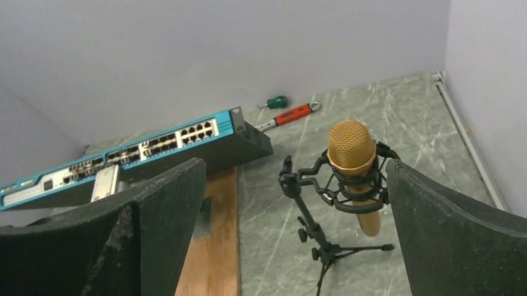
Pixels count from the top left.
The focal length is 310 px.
which direction should the gripper slide sideways so it gets farther from the gold microphone near (351, 148)? -> left
The black tripod stand near (318, 228) needs to end up where the gold microphone near (351, 148) is; how far left/right, up/down and forward/back should it go by the camera's axes? -> right 24mm, up 137mm, back 177mm
